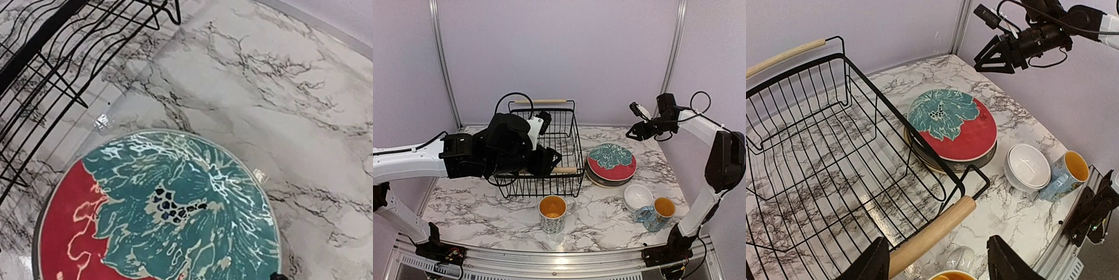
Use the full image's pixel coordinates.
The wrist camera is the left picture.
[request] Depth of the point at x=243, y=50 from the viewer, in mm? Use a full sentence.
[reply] From where the picture was taken, the point at x=243, y=50 is about 346 mm away.
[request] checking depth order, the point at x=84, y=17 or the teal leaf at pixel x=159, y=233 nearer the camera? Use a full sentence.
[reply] Checking the point at x=84, y=17 against the teal leaf at pixel x=159, y=233, the one with less depth is the teal leaf at pixel x=159, y=233.
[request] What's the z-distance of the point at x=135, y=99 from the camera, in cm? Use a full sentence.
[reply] Along the camera's viewing axis, the point at x=135, y=99 is 34.5 cm out.
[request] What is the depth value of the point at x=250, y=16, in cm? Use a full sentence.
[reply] The point at x=250, y=16 has a depth from the camera of 36.6 cm.
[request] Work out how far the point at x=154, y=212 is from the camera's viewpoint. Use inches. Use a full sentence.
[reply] Seen from the camera, the point at x=154, y=212 lies at a depth of 9.5 in.
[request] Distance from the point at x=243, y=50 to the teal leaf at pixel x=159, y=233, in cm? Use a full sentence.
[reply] The Euclidean distance from the teal leaf at pixel x=159, y=233 to the point at x=243, y=50 measures 24.1 cm.
